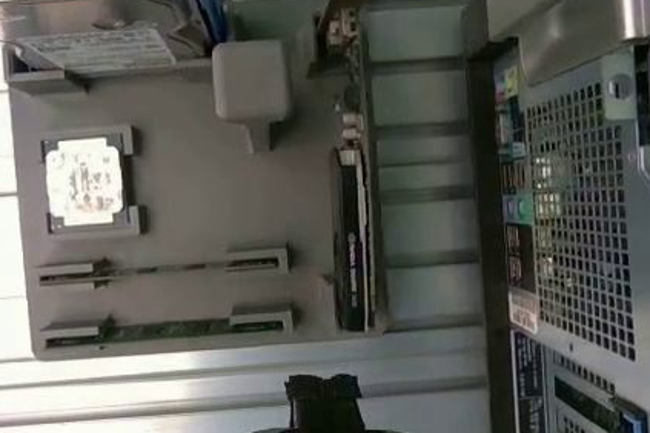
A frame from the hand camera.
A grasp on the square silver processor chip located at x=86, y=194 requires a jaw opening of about 4.4 centimetres.
